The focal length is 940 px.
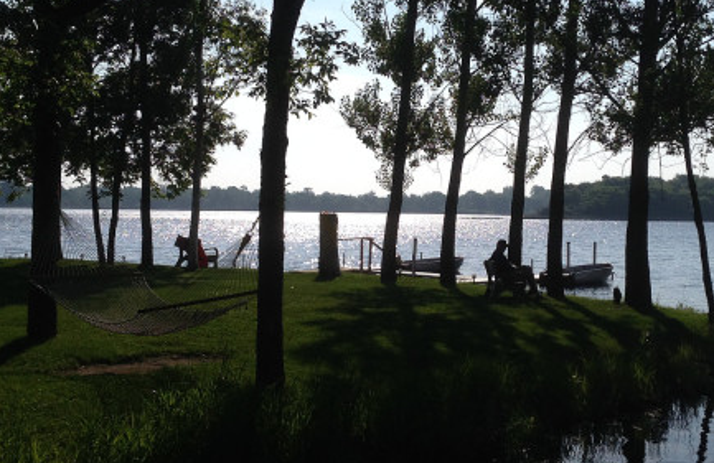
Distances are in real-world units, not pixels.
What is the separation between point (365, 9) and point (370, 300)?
10.3m

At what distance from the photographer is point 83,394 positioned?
11.5 metres

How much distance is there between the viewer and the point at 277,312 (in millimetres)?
11459

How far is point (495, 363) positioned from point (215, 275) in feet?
42.5

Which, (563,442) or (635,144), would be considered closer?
(563,442)

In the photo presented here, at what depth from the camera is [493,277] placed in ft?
81.9

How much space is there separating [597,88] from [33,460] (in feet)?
52.5

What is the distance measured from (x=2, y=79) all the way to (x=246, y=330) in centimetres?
598

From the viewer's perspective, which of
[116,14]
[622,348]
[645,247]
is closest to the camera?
[622,348]

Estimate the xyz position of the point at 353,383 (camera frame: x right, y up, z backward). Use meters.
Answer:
(-0.03, -1.89, -11.80)

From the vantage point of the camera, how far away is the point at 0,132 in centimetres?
2796

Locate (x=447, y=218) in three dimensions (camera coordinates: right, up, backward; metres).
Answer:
(2.73, 0.40, -28.06)

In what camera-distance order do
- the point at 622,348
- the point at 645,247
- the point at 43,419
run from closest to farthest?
the point at 43,419 → the point at 622,348 → the point at 645,247

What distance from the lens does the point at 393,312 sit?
67.2ft

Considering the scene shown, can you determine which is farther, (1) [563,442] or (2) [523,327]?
(2) [523,327]

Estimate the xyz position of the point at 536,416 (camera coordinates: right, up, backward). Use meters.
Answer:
(2.64, -2.71, -13.72)

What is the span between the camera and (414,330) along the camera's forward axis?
17965mm

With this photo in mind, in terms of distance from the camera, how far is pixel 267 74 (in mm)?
11160

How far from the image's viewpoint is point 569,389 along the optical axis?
14537 millimetres

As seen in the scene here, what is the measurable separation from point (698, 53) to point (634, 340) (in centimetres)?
641

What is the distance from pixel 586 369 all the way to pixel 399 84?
47.1 feet

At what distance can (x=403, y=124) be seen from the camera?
2707 centimetres
